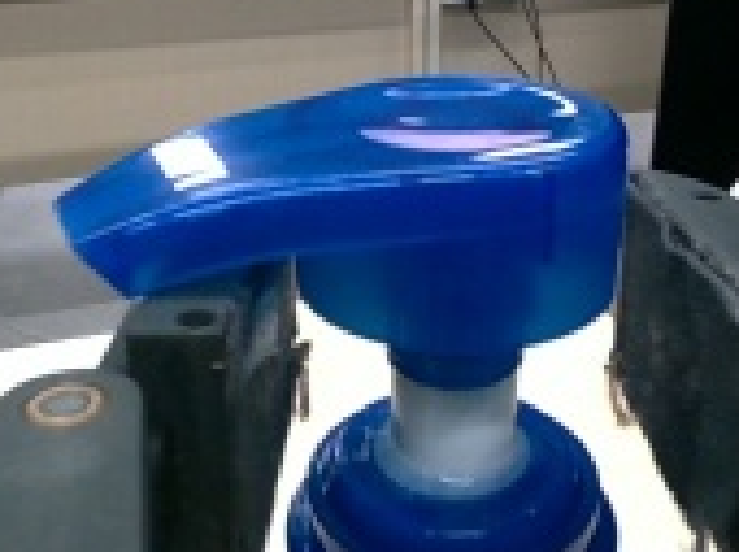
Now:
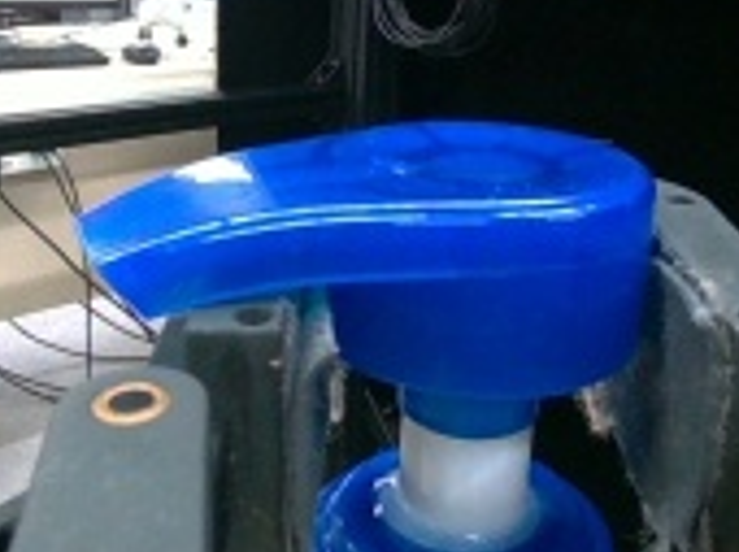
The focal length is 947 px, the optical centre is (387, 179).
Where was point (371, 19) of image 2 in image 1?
out of view
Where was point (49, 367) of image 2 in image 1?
hidden
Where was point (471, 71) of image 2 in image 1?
out of view
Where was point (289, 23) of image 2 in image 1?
out of view
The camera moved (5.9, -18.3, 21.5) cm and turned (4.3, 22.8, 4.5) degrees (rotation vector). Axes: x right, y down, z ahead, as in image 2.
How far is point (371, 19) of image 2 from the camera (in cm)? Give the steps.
Same point in image 1: out of view, so can't triangulate
Depth by eye ≈ 126.0 cm
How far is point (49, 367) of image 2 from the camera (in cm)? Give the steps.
Same point in image 1: hidden, so can't triangulate
Depth by eye ≈ 207.4 cm
